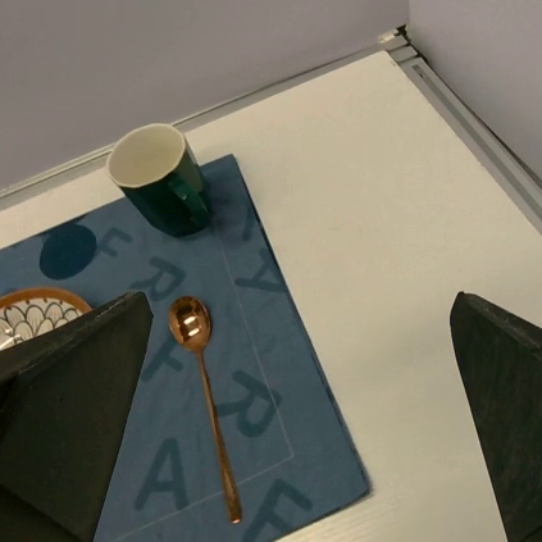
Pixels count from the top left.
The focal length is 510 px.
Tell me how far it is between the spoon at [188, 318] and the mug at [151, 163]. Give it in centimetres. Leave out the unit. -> 16.3
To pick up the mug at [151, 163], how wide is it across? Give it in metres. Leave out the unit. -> 0.076
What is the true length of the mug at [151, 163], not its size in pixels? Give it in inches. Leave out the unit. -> 4.8
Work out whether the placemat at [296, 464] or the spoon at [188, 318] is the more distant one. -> spoon
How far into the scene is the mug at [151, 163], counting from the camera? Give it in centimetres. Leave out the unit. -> 51.9
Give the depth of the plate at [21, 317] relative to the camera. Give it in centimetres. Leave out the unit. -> 53.3
